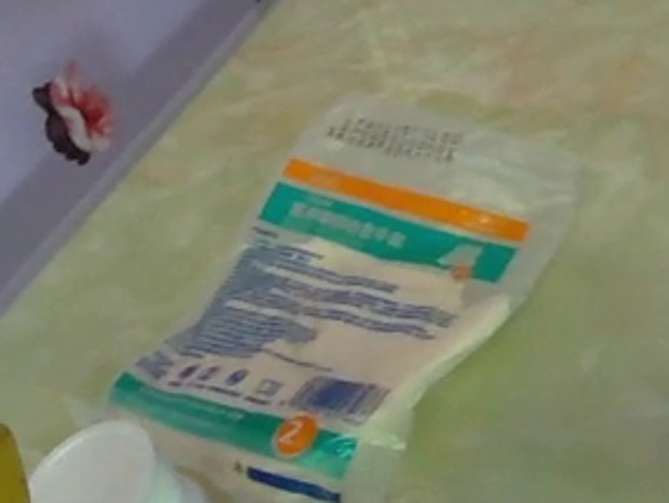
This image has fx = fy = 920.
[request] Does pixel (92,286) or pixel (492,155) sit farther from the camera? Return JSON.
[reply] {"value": "pixel (92,286)"}
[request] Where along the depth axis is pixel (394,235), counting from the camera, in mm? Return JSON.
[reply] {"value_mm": 264}
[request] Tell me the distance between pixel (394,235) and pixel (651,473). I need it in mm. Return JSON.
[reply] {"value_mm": 100}
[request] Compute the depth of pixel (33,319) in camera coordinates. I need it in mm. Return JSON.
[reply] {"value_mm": 304}
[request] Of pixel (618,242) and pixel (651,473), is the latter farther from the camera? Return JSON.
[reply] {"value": false}
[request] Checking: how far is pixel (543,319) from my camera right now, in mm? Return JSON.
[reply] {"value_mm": 234}
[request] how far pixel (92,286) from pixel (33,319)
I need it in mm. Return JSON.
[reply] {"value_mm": 19}
